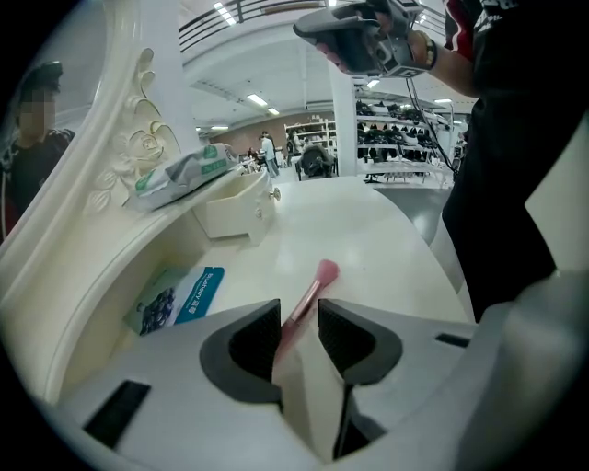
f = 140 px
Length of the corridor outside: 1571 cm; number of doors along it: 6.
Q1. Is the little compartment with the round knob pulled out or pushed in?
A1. Pulled out

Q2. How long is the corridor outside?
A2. 1571 cm

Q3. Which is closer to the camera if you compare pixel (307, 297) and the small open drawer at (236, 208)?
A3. pixel (307, 297)

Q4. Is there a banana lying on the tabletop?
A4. No, there isn't.

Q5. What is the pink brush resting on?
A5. A white tabletop

